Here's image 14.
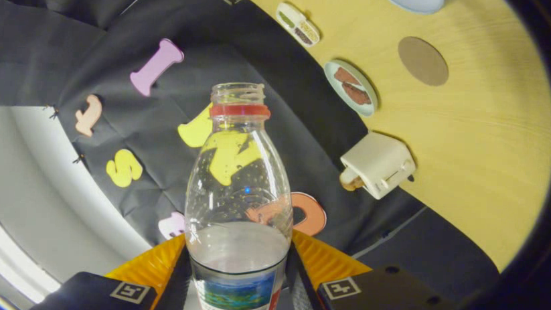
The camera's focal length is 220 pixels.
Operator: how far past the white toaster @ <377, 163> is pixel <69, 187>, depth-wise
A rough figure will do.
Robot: 674 millimeters.
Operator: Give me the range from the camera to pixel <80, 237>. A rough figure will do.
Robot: 1205 millimeters.
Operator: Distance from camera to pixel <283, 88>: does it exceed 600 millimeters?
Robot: Yep.
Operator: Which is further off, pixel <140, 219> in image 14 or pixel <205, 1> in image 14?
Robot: Pixel <140, 219> in image 14.
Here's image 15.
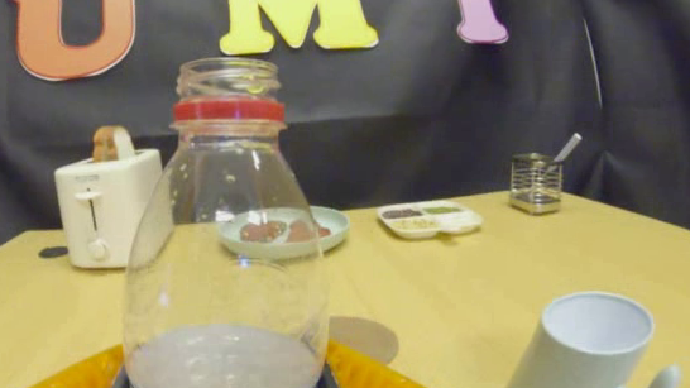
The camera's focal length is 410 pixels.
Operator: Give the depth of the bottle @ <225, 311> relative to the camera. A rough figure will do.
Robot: 92 millimeters.
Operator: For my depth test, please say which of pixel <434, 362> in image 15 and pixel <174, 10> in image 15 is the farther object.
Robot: Pixel <174, 10> in image 15.
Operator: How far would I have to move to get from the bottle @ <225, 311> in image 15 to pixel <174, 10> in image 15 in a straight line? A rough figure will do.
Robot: 843 millimeters.
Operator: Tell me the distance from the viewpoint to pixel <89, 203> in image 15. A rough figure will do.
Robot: 440 millimeters.
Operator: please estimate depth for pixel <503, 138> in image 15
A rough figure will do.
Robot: 986 millimeters.
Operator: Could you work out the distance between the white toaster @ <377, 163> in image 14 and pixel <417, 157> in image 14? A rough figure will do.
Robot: 117 millimeters.
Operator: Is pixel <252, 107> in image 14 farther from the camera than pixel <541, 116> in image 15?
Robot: Nope.
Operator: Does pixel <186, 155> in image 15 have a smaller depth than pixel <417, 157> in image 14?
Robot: Yep.
